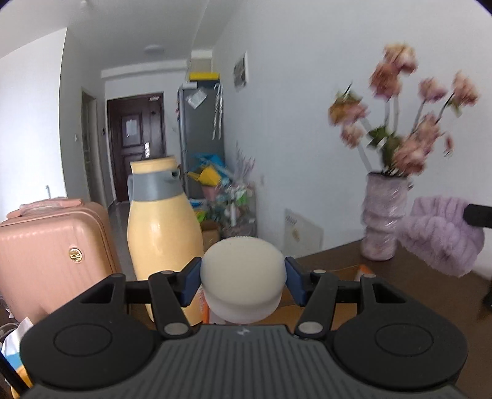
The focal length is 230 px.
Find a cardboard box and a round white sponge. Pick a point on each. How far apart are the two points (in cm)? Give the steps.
Cardboard box: pixel (347, 310), depth ≈ 40.1 cm
Round white sponge: pixel (242, 276), depth ≈ 12.2 cm
Difference across the image ≈ 27.6 cm
Depth difference = 40.1 − 12.2 = 27.9 cm
Total distance = √(difference across the image² + depth difference²) = √(27.6² + 27.9²) = 39.2 cm
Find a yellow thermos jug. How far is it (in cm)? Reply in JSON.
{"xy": [161, 242], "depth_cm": 34.8}
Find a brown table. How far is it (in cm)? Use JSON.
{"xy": [430, 292], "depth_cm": 39.1}
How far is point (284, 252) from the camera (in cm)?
169.9
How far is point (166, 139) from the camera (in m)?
4.243
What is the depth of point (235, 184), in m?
2.187
